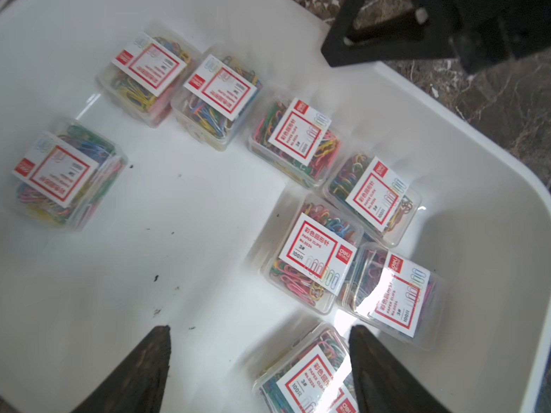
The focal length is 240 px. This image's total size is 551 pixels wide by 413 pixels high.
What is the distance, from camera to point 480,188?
0.182 metres

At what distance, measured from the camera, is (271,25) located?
16.8 centimetres

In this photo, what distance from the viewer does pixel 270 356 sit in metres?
0.176

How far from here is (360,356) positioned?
8.9 centimetres

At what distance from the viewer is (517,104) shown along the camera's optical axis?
0.268 metres

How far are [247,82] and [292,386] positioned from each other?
8.19 inches

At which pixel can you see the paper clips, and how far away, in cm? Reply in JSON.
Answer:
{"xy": [315, 250], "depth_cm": 17.0}

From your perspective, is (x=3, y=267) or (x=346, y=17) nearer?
(x=346, y=17)

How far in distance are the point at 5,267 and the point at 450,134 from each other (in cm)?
32.4

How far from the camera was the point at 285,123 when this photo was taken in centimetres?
18.7

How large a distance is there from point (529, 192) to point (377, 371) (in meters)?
0.165

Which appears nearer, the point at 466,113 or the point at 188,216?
the point at 188,216

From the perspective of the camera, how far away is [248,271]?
0.603 ft

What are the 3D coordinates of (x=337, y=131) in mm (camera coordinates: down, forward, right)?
(-57, 197, 49)

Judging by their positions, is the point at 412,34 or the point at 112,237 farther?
the point at 112,237

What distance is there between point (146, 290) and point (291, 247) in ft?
0.366

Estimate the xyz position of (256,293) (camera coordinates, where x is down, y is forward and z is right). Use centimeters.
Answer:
(6.3, 18.2, -1.5)

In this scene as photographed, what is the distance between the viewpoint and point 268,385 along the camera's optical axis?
0.518 feet
